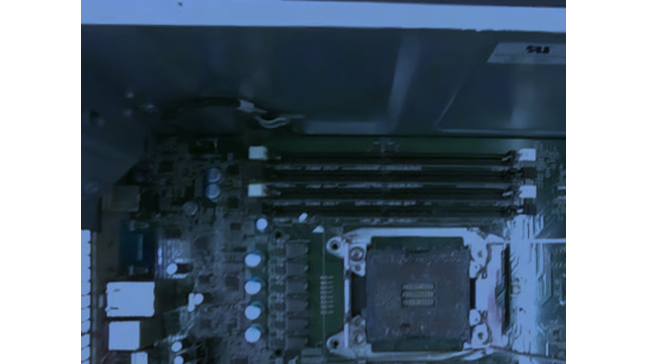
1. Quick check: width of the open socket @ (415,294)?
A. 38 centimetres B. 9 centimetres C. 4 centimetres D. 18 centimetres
B. 9 centimetres
